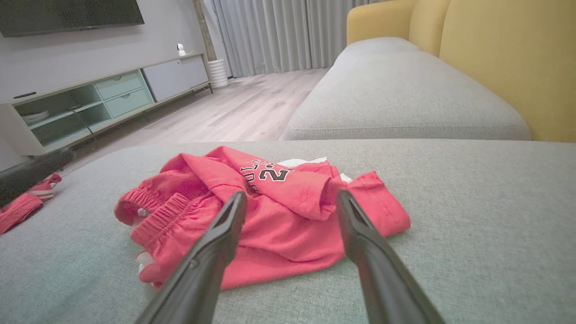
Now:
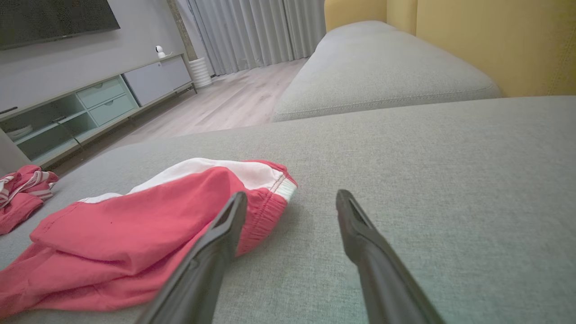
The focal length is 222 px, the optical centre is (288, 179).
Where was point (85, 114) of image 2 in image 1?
[101, 105]
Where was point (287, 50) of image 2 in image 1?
[306, 58]
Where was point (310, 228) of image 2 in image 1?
[322, 289]
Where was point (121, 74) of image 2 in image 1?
[140, 68]
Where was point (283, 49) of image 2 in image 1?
[302, 57]
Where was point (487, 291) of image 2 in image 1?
out of view
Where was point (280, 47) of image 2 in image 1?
[299, 54]
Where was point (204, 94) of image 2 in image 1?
[220, 95]
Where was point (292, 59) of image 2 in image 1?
[310, 68]
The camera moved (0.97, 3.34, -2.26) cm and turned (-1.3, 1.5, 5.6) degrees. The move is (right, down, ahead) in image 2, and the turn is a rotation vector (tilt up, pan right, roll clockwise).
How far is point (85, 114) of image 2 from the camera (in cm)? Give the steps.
In image 1: (101, 105)
Lens distortion: too large to triangulate
Depth ≈ 170.9 cm
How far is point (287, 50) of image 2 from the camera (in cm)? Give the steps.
In image 1: (306, 58)
Lens distortion: small
Corrected for the turn = (306, 58) rotated by (1.3, -1.5, -5.6) degrees = (288, 51)
Parallax in x = 288 - 287 = 1 px, too small to triangulate
Depth ≈ 334.8 cm
